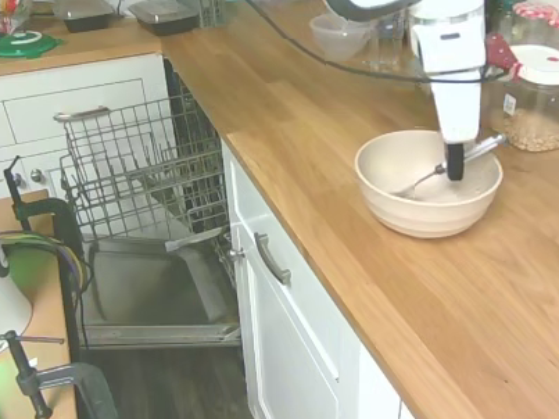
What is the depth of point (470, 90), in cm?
54.8
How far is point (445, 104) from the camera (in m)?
0.555
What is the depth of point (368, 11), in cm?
54.6
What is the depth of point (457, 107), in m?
0.555
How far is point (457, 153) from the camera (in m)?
0.675
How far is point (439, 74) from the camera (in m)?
0.557
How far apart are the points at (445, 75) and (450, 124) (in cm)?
5.1
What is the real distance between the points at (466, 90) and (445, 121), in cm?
3.8
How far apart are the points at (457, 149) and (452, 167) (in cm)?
3.0
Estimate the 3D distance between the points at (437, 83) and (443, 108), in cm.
2.7
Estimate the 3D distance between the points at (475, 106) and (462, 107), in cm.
1.3
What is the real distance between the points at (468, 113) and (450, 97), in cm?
2.5
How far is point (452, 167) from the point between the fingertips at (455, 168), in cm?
1.4
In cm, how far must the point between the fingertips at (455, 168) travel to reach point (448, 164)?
2.0
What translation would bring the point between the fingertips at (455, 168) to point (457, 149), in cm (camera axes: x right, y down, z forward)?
-0.6, -2.6, -3.2
